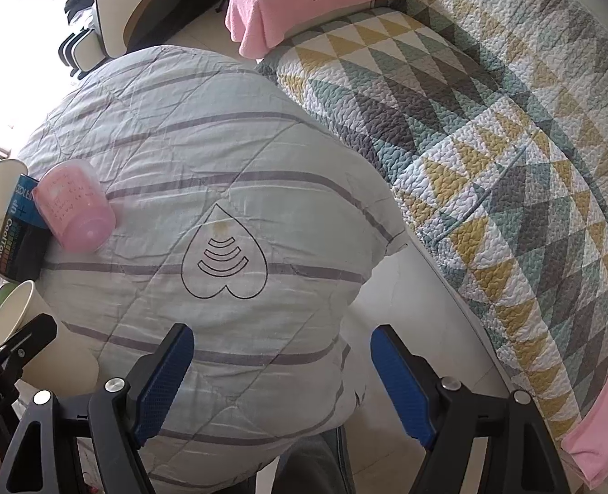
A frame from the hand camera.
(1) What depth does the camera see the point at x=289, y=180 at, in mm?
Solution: Depth: 197 millimetres.
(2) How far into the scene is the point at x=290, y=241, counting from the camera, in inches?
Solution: Somewhere near 7.4 inches.
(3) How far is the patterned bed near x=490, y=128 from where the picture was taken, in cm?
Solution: It's 56.2 centimetres away.
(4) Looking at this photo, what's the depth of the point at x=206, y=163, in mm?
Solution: Maybe 204 millimetres.
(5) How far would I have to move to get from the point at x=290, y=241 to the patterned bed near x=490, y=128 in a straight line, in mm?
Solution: About 698 millimetres apart.
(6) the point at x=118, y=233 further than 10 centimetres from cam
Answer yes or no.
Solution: yes
